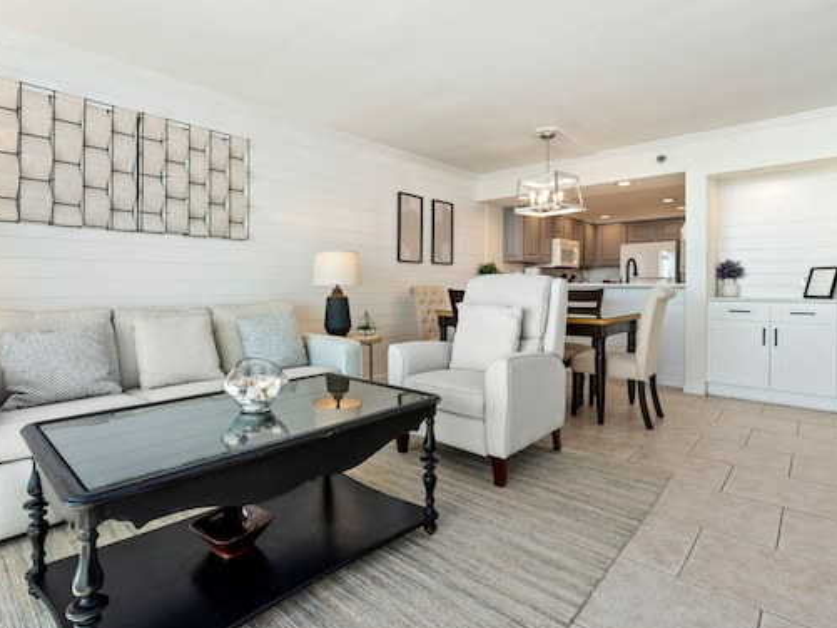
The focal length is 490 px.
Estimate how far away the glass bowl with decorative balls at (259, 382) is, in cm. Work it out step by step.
Edges: (223, 380), (287, 380)
Physical size ≈ 24.6 cm
Size in the image = 287 − 223 = 64 px
Distance from the camera = focal length × physical size ÷ size in the image = 490 × 24.6 ÷ 64 = 188.3 cm
